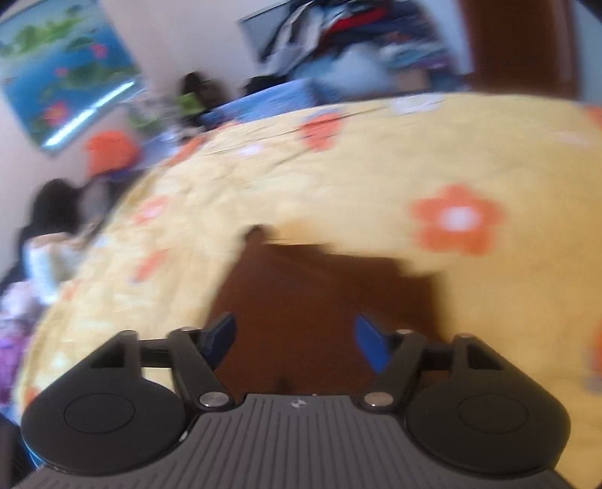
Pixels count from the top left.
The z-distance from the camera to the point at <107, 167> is 3.9 feet.
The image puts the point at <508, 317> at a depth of 0.5 feet.
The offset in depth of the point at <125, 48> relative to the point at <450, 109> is 4.5 feet.
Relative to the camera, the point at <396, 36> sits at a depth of 4.3 feet.
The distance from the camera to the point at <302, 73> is 5.3 feet.
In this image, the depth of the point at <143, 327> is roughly 1.1 feet.
